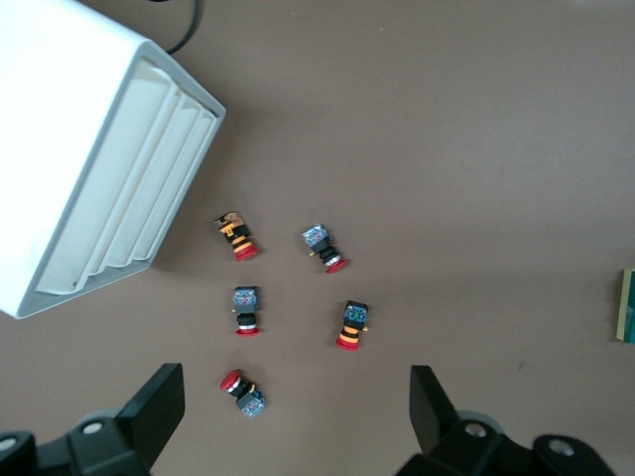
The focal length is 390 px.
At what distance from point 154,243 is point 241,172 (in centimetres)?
17.9

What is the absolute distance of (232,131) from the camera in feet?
2.006

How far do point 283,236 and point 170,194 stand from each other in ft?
0.606

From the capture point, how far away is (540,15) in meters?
0.593

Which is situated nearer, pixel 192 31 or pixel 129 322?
pixel 192 31

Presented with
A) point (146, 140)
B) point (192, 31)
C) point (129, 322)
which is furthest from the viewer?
point (129, 322)

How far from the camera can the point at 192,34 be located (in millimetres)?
594

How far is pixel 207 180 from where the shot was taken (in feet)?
2.035

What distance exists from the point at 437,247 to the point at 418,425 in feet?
1.720

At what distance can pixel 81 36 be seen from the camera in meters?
0.320

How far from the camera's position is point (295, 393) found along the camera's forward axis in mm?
663

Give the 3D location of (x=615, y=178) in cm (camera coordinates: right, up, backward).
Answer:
(48.2, 10.5, -62.2)

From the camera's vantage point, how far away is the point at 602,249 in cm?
63.5

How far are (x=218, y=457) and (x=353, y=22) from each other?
2.509 feet

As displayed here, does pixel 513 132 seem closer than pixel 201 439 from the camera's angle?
Yes

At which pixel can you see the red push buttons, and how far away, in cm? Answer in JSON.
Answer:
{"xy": [244, 388], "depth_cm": 64.5}

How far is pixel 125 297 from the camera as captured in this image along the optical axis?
643 millimetres

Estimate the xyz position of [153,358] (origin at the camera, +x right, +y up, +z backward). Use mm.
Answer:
(-287, -199, -655)
